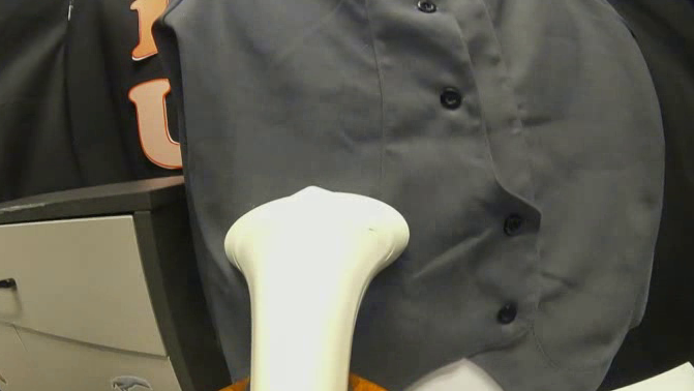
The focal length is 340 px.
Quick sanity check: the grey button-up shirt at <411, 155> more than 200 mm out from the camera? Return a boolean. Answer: true
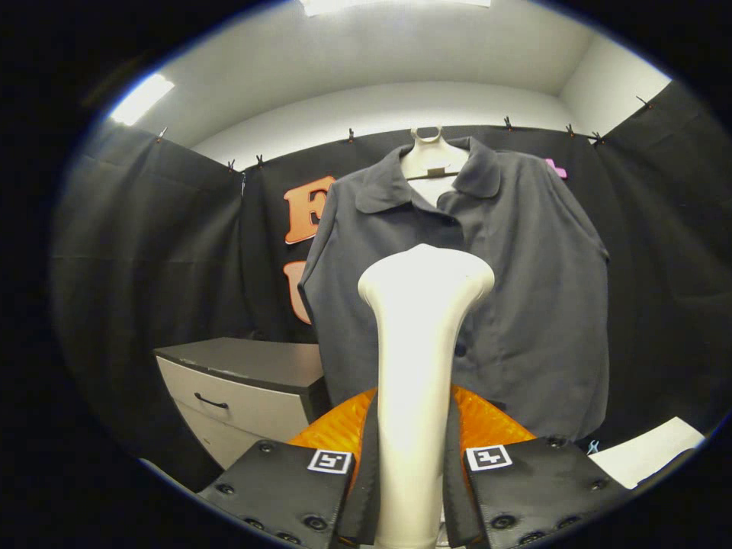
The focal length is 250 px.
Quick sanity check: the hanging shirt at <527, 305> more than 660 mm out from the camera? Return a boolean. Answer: false
